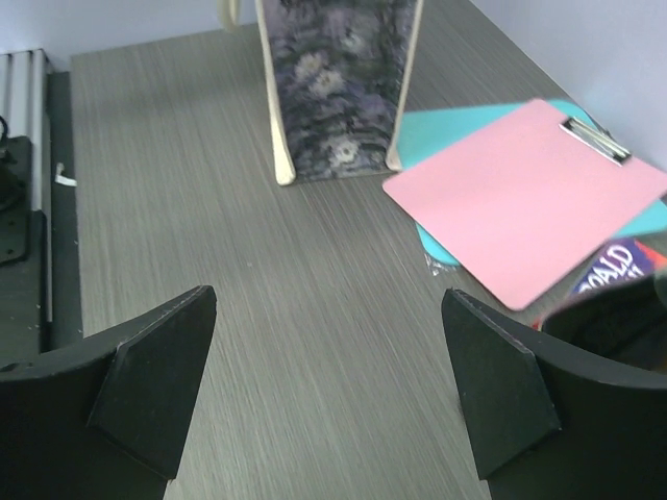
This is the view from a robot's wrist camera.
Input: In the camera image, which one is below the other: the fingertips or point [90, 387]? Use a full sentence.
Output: Point [90, 387] appears below the fingertips in the camera image.
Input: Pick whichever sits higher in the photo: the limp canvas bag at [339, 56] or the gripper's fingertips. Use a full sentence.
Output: The limp canvas bag at [339, 56] is higher in the photo.
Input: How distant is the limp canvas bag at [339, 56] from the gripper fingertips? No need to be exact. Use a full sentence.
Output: The Euclidean distance from the gripper fingertips to the limp canvas bag is 13 inches.
